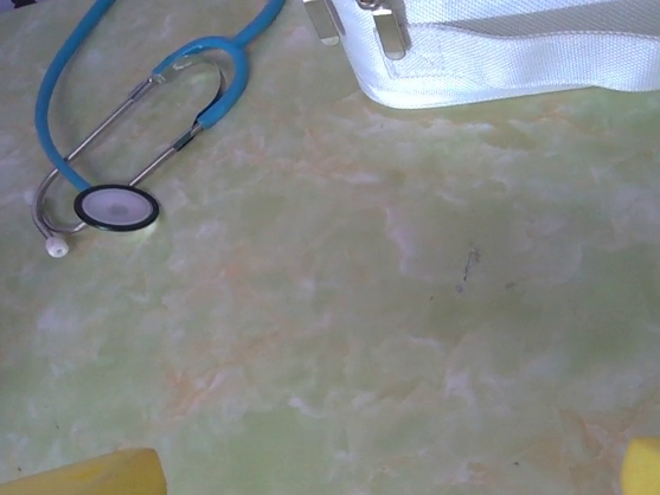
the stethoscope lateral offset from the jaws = Left: 164 mm.
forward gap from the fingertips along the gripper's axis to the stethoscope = 210 mm.
